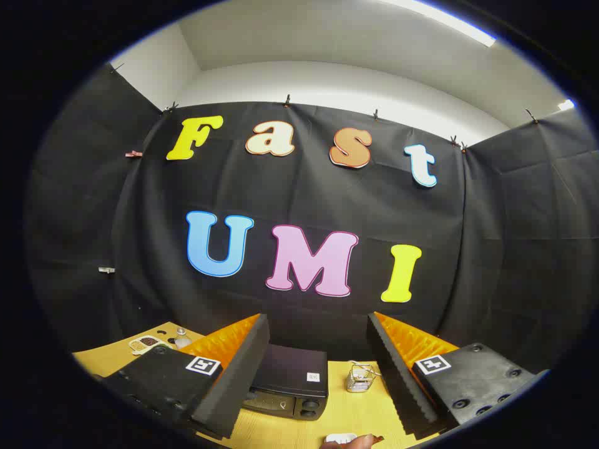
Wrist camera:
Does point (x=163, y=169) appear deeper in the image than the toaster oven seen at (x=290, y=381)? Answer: Yes.
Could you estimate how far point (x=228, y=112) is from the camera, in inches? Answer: Approximately 37.6 in.
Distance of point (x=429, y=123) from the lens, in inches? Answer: It's roughly 38.7 in from the lens.
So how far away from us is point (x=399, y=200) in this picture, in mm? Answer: Around 848 mm.
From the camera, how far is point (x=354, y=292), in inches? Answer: Around 30.6 in.
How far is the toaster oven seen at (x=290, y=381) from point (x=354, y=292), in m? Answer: Roughly 0.526 m in a straight line.
